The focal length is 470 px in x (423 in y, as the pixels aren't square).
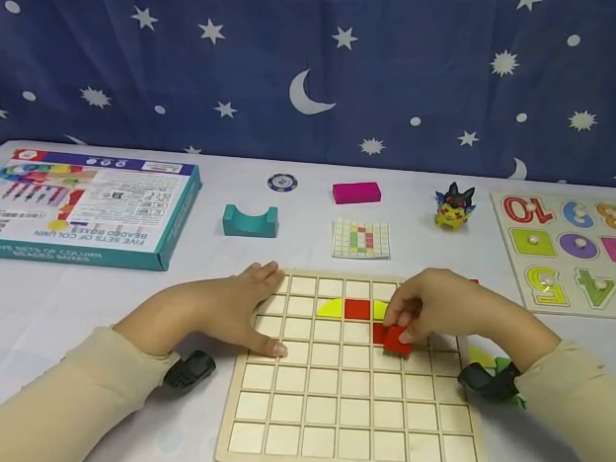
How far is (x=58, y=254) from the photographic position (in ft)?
1.69

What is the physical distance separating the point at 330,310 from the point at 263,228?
0.14 m

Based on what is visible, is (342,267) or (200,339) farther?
(342,267)

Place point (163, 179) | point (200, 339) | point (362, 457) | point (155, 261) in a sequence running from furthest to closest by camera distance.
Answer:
point (163, 179)
point (155, 261)
point (200, 339)
point (362, 457)

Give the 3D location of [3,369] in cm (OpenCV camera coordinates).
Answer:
(-27.0, 13.7, 43.5)

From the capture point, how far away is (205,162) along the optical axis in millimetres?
671

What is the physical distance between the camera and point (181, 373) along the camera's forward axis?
15.49 inches

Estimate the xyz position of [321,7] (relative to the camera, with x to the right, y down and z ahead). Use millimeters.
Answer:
(15, -265, 515)

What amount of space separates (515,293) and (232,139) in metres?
0.43

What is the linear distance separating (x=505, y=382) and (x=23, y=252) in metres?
0.49

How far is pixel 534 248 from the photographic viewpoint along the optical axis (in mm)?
560

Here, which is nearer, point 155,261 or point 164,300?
point 164,300

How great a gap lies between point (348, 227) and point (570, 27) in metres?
0.35

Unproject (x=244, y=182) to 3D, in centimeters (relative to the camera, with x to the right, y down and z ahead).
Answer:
(-8.4, -7.1, 64.3)

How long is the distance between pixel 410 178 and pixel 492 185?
4.77 inches

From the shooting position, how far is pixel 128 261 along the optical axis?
51.3 centimetres

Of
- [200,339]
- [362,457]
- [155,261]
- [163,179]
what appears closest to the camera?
[362,457]

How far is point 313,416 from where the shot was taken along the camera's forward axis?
39.9 centimetres

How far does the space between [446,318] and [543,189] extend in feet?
1.32

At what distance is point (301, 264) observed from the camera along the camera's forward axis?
1.746 ft

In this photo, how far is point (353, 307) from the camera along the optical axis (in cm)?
48.6

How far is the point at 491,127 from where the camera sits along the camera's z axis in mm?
620

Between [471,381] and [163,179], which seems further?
[163,179]
